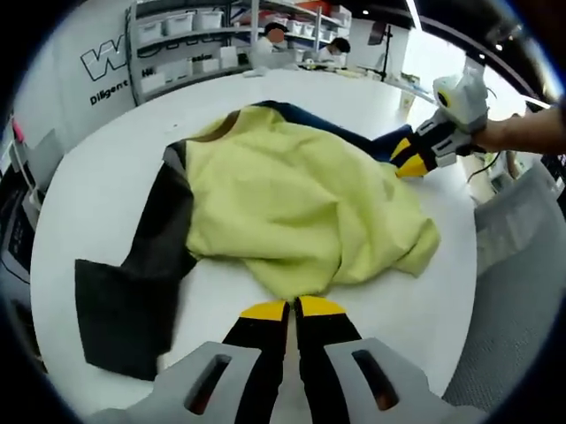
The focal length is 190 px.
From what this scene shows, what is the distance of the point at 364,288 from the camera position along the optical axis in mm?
135

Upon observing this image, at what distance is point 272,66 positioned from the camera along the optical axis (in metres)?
1.11

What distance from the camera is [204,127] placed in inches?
10.29

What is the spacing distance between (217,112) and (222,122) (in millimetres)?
151

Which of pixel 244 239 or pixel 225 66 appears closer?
pixel 244 239

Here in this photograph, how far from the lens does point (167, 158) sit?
0.19 m

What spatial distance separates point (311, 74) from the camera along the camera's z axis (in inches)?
36.64

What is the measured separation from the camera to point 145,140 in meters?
0.30

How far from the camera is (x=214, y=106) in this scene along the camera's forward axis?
41.4cm

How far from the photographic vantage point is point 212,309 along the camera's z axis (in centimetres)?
11.9

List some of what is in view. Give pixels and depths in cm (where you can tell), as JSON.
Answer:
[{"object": "garment", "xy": [292, 194], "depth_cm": 16.0}, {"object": "round white table", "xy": [107, 169]}]

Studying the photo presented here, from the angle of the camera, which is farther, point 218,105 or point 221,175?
point 218,105

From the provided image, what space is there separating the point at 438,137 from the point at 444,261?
6.99 inches

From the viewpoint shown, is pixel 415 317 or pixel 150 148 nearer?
pixel 415 317

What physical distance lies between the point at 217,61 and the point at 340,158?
8.144 ft

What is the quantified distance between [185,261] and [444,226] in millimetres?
296

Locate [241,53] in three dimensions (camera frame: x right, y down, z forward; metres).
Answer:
(-0.631, -2.238, 1.894)

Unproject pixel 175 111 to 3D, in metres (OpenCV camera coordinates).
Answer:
(-0.318, -0.287, 0.414)
